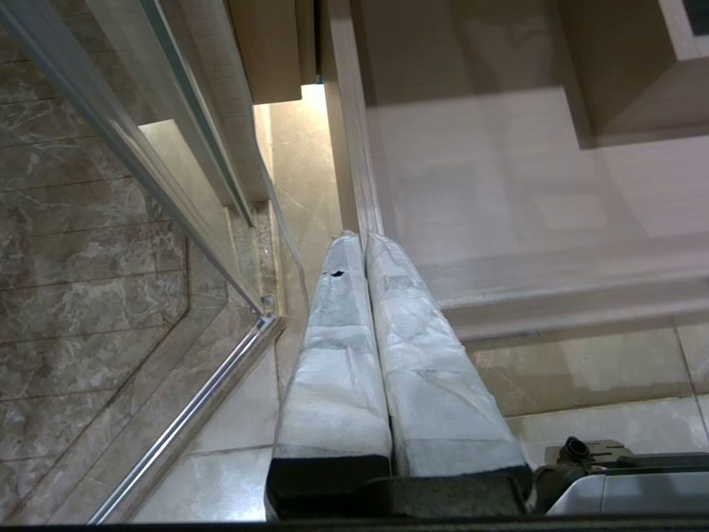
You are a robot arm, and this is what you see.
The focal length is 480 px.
estimated depth of pixel (298, 249): 69.6 cm
range to pixel (412, 151): 47.3 cm
pixel (686, 145) camera distance: 49.0 cm
the marble floor at (586, 369) ↔ the metal rail at (194, 407) distance: 52.6 cm
the metal rail at (194, 407) depth value: 58.7 cm
nearer the camera, pixel (657, 138) or the marble floor at (586, 369): Pixel (657, 138)
lens-to-pixel (29, 493) distance: 56.1 cm
lens-to-pixel (512, 403) distance: 65.4 cm
